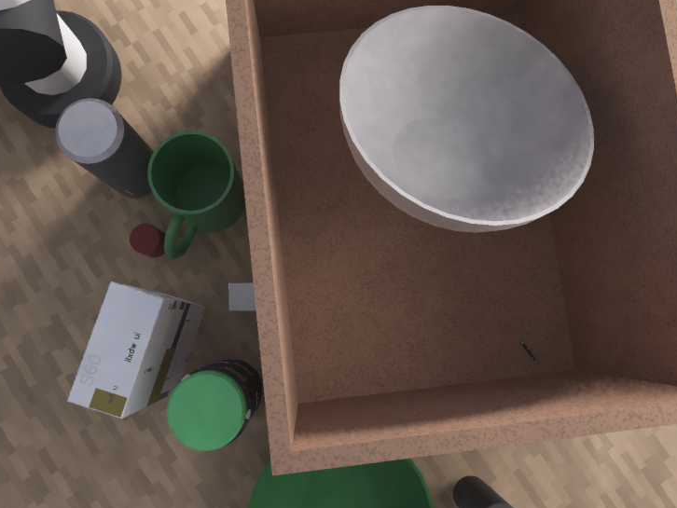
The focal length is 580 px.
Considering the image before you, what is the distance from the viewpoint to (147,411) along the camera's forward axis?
55.3cm

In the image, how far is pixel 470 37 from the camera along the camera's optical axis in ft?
1.565

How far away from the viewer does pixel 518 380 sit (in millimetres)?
543

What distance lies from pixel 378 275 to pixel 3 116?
1.348 ft

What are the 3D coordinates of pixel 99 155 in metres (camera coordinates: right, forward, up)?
(-0.185, 0.447, 0.077)

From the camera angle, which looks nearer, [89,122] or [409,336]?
[89,122]

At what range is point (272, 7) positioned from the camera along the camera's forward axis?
1.807 feet

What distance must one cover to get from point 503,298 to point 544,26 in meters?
0.267

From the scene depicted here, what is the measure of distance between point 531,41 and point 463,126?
0.083 metres

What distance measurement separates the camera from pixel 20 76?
480 millimetres

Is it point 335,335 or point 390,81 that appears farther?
point 335,335

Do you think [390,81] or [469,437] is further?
[390,81]

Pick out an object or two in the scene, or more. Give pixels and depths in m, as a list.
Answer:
- box [135,350]: 0.398 m
- can [105,146]: 0.447 m
- cube [241,296]: 0.545 m
- bowl [463,119]: 0.501 m

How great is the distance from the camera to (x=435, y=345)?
0.572 m

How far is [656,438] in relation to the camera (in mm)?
574

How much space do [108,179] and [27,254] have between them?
14.3 cm

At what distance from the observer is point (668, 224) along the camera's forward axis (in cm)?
40.7

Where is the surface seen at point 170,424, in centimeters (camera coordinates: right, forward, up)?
(-12.2, 41.9, -12.4)
